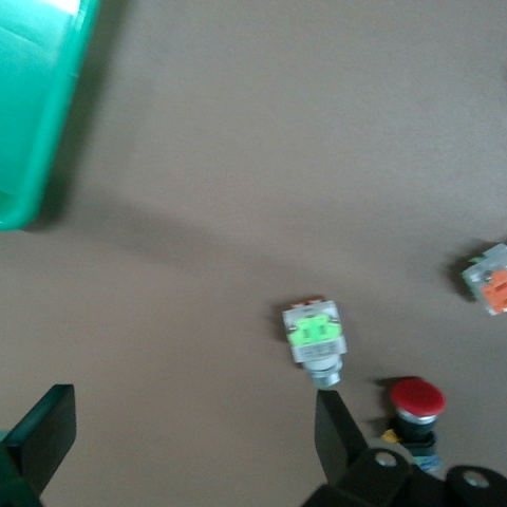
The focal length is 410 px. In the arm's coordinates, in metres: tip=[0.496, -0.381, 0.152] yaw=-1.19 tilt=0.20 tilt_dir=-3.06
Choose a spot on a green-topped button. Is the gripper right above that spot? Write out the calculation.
Green-topped button: pixel (314, 339)
Going straight down, the gripper lands at: (220, 281)
Error right in the picture ≈ 0.068 m
Error up in the picture ≈ -0.035 m
Picture right, in the arm's axes = (cos(yaw), sin(yaw)) = (cos(-1.19), sin(-1.19)) = (0.372, -0.928)
Picture up, in the arm's axes = (-sin(yaw), cos(yaw)) = (0.928, 0.372)
Move = error right × picture right + error up × picture up = 0.068 × (0.372, -0.928) + (-0.035) × (0.928, 0.372) = (-0.007, -0.076) m
New position = tip + move = (0.496, -0.381) + (-0.007, -0.076) = (0.489, -0.457) m
Length of the move = √((-0.007)² + (-0.076)²) = 0.076 m
Lined up (within 0.02 m)? 0.076 ≥ 0.02, so no
